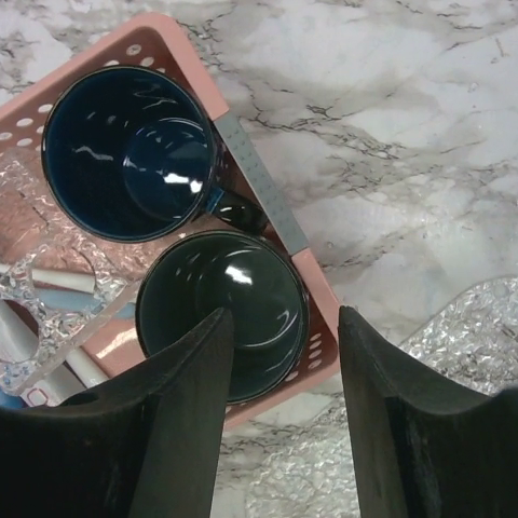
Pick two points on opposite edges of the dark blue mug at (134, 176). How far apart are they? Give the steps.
Actual span ≈ 8.8 cm
Opposite edges: (68, 215), (213, 130)
Span in pixels = √((213 - 68)² + (215 - 130)²) = 168 px
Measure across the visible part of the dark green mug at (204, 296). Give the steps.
Actual span ≈ 8.8 cm
Opposite edges: (151, 267), (301, 351)
Span in pixels = √((301 - 151)² + (351 - 267)²) = 172 px
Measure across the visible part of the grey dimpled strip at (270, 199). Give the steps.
Actual span ≈ 7.8 cm
Opposite edges: (222, 115), (300, 250)
Span in pixels = √((300 - 222)² + (250 - 115)²) = 156 px
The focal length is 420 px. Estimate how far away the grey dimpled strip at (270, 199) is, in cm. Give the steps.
Distance from the camera = focal length · actual span / span in pixels = 420 · 7.8 / 156 = 21.0 cm
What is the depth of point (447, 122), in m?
0.284
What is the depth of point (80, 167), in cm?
23.7
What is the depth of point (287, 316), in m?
0.292
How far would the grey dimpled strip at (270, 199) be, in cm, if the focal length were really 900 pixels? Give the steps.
Distance from the camera = focal length · actual span / span in pixels = 900 · 7.8 / 156 = 45.0 cm
